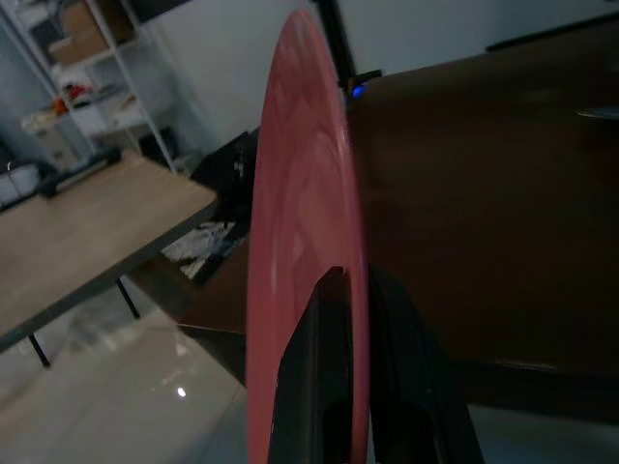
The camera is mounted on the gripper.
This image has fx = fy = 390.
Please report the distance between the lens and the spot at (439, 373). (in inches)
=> Approximately 2.7 in.
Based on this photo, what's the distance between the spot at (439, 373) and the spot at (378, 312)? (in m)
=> The distance is about 0.016 m.
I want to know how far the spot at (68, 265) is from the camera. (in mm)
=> It's about 476 mm away.
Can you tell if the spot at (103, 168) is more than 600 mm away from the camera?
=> yep
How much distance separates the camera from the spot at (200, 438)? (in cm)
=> The camera is 95.7 cm from the spot at (200, 438).
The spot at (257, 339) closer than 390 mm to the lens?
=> yep
